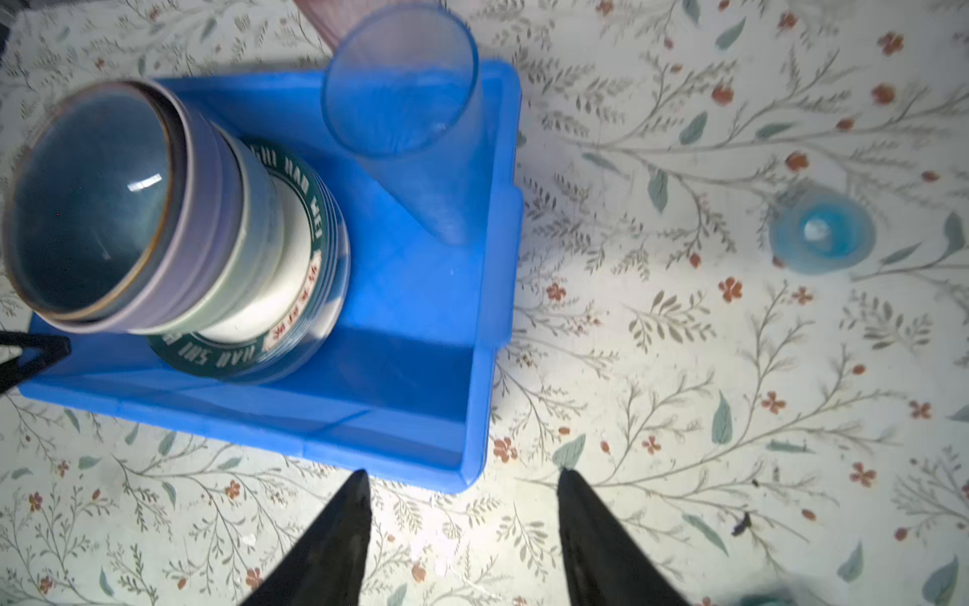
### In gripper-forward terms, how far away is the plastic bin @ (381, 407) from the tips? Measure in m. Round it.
It's 0.16 m.

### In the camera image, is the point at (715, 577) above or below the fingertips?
The point at (715, 577) appears below the fingertips in the camera image.

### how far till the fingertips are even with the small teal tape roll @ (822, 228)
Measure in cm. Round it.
Close to 17 cm.

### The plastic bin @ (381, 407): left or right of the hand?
The answer is left.

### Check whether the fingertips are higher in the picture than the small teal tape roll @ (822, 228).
No.

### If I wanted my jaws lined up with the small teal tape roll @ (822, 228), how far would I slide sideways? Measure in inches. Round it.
About 10 in right.

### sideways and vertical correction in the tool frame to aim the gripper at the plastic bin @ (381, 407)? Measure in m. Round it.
Shift 0.07 m left and 0.12 m down.

